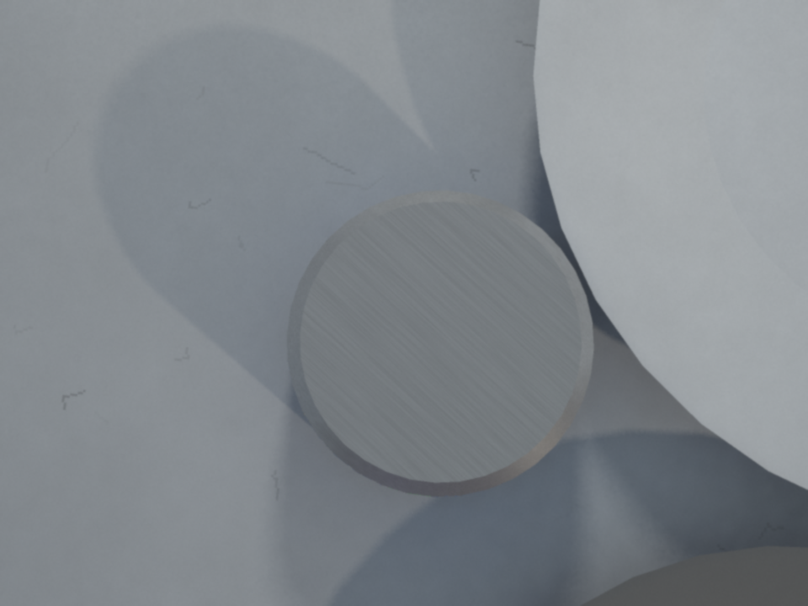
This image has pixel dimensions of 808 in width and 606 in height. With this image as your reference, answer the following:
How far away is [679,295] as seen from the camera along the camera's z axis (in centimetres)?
32.5

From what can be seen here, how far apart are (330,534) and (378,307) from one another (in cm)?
7.5

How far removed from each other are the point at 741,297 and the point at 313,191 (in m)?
0.133

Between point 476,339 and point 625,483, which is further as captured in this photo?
point 625,483

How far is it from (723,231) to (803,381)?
1.98 inches

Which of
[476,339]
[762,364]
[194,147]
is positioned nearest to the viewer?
[476,339]

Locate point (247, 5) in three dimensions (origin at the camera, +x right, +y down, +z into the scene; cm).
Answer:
(-4.9, -9.4, 35.0)

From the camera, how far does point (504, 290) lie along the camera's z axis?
1.002ft

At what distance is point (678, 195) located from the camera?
13.20 inches

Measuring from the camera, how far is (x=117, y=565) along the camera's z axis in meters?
0.331

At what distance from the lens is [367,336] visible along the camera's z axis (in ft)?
0.997

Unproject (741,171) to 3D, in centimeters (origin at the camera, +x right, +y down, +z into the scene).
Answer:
(10.3, -4.0, 34.1)

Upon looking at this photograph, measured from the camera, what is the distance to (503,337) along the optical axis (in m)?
0.304

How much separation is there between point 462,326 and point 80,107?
0.141 metres

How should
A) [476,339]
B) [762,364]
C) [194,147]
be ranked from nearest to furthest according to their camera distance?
[476,339] < [762,364] < [194,147]

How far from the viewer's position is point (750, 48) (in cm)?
34.5

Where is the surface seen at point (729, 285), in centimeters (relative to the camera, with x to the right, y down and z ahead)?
(9.7, -0.5, 33.2)

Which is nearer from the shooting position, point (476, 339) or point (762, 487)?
point (476, 339)

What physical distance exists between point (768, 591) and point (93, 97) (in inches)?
9.82

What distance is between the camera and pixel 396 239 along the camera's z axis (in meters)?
0.307

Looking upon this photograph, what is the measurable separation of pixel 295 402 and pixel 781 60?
0.183m

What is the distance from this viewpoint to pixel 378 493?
1.095 feet

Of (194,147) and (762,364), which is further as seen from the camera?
(194,147)
